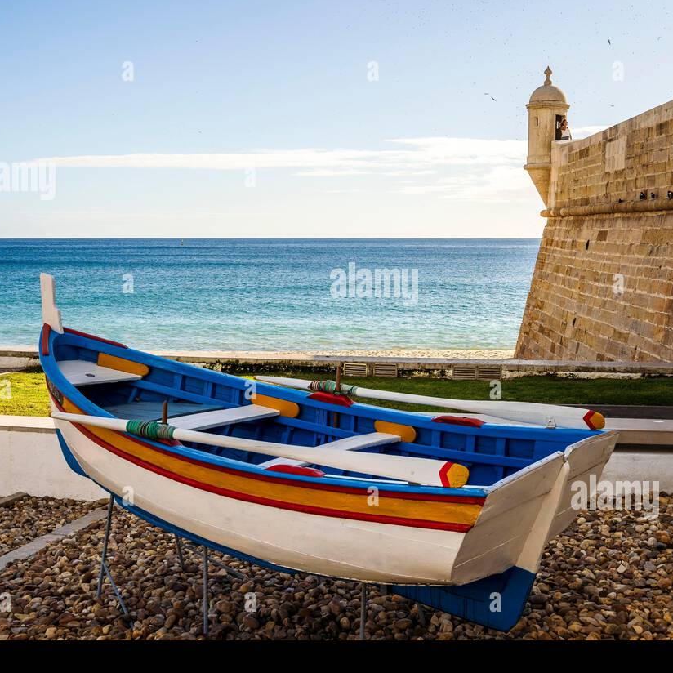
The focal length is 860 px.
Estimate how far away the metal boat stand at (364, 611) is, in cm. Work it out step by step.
Opposite edges: (364, 583), (362, 640)
Actual span ~ 27.0 cm
Apparent span = sqrt((364 - 362)**2 + (640 - 583)**2) = 57 px
Depth = focal length * actual span / apparent span = 860 * 27.0 / 57 = 407.4 cm
